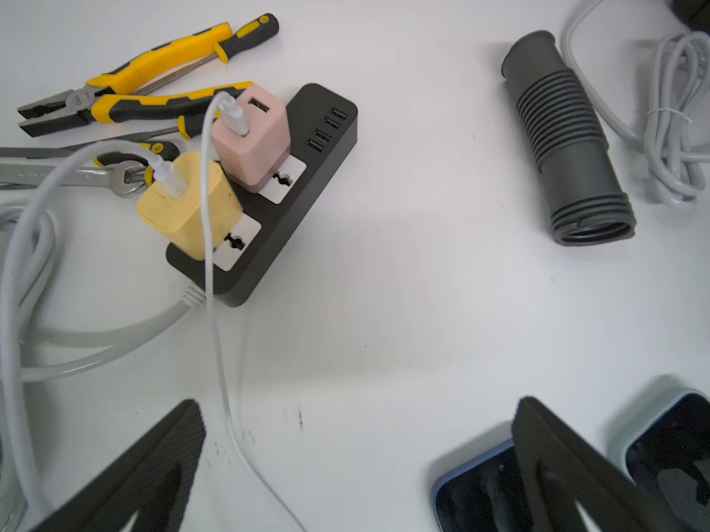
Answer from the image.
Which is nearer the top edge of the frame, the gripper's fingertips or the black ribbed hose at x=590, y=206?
The black ribbed hose at x=590, y=206 is nearer the top of the frame than the gripper's fingertips.
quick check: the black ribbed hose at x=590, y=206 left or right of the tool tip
Going by the photo, right.
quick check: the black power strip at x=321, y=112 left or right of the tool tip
Going by the photo, left.
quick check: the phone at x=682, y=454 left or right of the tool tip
Going by the photo, right.
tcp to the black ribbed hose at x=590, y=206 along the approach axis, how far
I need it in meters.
0.137 m.
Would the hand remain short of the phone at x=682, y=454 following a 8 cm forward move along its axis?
no
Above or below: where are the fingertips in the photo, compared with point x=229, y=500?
The fingertips appear above point x=229, y=500 in the photo.
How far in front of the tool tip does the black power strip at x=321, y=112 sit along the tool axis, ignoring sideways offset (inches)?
Approx. 7.5 in.
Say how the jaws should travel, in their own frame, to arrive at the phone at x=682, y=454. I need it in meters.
The gripper should go 0.183 m right, 0.103 m down and 0.051 m forward.
